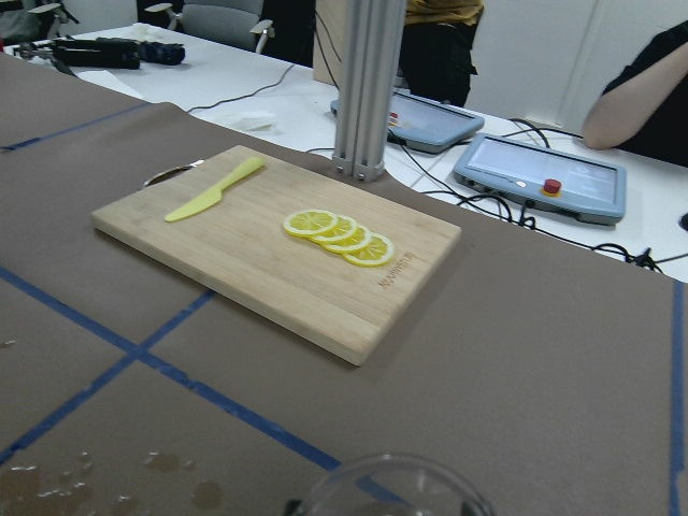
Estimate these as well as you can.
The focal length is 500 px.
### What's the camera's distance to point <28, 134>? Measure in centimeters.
Looks like 69.3 centimeters.

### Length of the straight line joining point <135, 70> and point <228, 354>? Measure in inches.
About 43.9 inches apart.

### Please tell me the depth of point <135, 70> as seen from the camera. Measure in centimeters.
126.9 centimeters, roughly.

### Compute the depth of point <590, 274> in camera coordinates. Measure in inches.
The camera is 21.6 inches from point <590, 274>.

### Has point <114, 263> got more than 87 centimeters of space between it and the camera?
No

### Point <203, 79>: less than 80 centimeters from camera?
No

